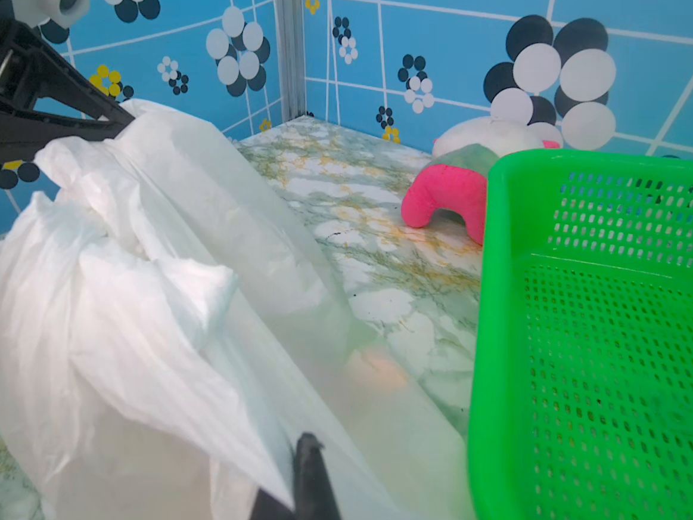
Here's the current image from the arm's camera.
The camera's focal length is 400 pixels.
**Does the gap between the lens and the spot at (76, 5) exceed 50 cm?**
no

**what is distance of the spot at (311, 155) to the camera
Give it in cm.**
63.0 cm

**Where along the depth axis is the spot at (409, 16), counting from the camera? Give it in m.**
0.604 m

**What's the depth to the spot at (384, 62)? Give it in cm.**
66.1 cm

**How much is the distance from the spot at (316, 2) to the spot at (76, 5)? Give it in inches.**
21.5 in

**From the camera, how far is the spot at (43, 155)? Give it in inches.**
7.3 in

